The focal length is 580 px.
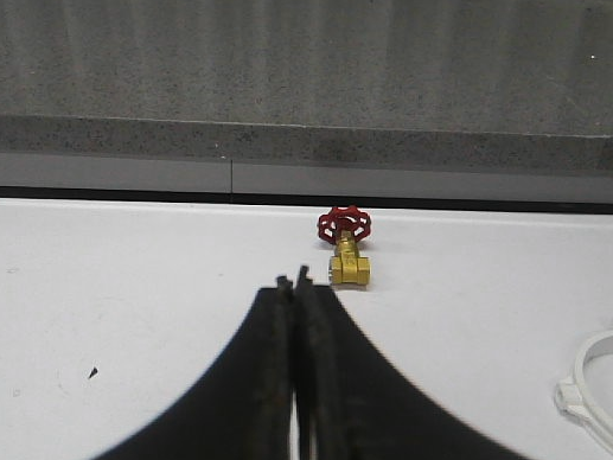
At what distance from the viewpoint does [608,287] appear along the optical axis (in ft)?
1.790

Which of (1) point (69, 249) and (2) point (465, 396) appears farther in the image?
(1) point (69, 249)

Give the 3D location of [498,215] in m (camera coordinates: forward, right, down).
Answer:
(0.637, 0.207, -0.017)

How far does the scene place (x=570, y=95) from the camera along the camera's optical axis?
0.682m

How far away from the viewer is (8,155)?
0.588m

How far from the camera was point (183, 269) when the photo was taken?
53.4 centimetres

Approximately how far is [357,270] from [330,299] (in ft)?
1.311

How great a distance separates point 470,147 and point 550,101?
0.475 feet

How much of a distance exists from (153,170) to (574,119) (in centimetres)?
44.8

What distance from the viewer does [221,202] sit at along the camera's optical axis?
0.632 m

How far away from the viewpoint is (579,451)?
0.401m

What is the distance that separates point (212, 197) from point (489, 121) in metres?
0.303

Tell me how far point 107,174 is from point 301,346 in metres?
0.546

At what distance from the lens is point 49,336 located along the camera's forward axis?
0.458m

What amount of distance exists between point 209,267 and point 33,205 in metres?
0.216

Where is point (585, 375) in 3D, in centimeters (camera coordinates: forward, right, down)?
(45.6, 21.0, 10.9)

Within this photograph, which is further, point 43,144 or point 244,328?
point 43,144

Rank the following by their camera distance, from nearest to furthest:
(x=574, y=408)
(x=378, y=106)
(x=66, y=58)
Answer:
1. (x=574, y=408)
2. (x=378, y=106)
3. (x=66, y=58)

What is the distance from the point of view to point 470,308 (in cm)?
51.1

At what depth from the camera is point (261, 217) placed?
0.610 meters

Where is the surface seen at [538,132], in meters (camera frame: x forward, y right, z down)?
(0.591, 0.234, -0.099)

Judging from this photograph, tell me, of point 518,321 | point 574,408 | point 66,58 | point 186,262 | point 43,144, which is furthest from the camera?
point 66,58

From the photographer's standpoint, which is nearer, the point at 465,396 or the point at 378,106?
the point at 465,396
